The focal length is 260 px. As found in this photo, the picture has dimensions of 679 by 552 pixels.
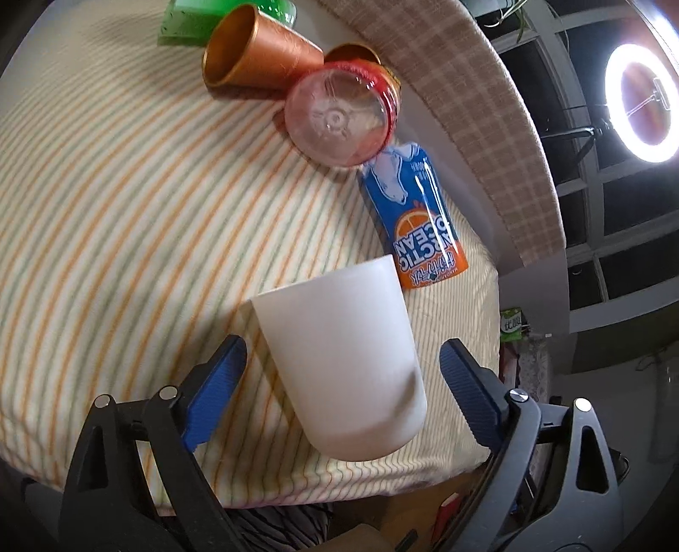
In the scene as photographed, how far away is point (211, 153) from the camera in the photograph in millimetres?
141

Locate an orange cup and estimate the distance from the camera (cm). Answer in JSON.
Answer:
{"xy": [253, 57], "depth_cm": 12.4}

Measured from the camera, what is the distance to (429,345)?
259 millimetres

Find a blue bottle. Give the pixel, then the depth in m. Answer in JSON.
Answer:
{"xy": [417, 221], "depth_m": 0.205}

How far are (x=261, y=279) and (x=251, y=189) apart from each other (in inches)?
2.33

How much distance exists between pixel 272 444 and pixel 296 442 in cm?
1.7

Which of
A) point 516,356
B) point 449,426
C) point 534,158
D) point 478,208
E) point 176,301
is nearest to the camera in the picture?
point 176,301

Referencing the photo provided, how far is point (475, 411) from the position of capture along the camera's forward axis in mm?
74

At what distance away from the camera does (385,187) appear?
210 millimetres

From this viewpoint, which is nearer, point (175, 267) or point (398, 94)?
point (175, 267)

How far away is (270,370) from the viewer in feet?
0.454

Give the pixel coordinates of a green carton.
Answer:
[190, 19]

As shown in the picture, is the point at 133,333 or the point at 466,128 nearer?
the point at 133,333

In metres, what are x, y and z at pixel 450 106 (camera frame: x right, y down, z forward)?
(0.150, -0.221, 0.283)

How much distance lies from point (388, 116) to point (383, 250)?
122 mm

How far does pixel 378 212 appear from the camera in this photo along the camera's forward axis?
23.2 cm

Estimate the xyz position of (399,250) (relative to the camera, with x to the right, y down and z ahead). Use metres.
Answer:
(0.051, -0.016, 0.221)

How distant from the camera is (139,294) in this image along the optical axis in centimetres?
9.9

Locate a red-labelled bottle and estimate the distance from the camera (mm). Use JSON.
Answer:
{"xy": [340, 114], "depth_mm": 159}

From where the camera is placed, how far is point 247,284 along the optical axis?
5.62 inches

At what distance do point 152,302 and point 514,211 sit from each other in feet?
1.760
